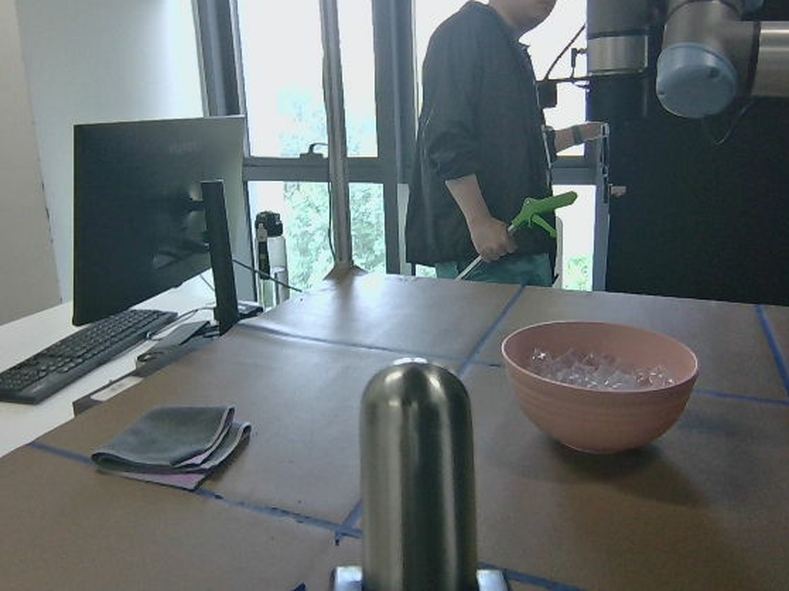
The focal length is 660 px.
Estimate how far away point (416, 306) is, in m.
1.134
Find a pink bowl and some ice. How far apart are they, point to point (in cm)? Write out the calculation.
Pink bowl: pixel (591, 420), depth: about 62.2 cm
Ice: pixel (588, 371), depth: about 74.2 cm
Difference in the image plane: about 4.5 cm
Depth difference = 74.2 - 62.2 = 12.0 cm
Straight-line distance = sqrt(difference in the image plane^2 + depth difference^2) = sqrt(4.5^2 + 12.0^2) = 12.8 cm
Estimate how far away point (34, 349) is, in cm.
119.8
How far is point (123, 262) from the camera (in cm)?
109.7
